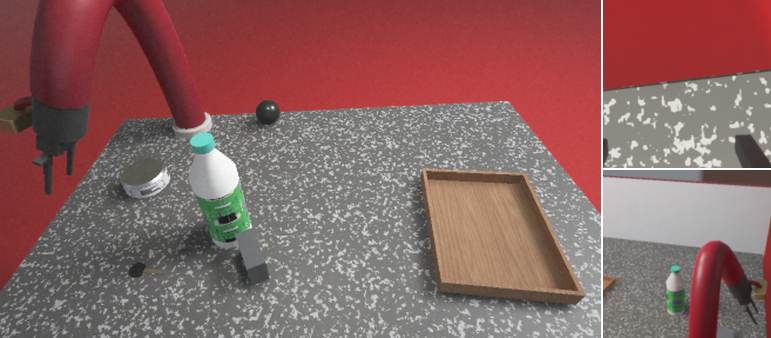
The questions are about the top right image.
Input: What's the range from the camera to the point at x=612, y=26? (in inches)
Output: Roughly 35.4 in from the viewpoint.
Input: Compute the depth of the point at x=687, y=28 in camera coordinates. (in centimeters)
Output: It's 88.5 cm away.
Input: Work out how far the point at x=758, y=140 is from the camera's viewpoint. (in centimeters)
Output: Roughly 18.2 cm from the viewpoint.
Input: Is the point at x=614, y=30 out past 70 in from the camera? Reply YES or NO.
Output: NO
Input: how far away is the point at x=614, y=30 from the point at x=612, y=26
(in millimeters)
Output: About 14 mm, straight-line.
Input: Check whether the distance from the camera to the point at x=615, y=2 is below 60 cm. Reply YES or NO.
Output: NO
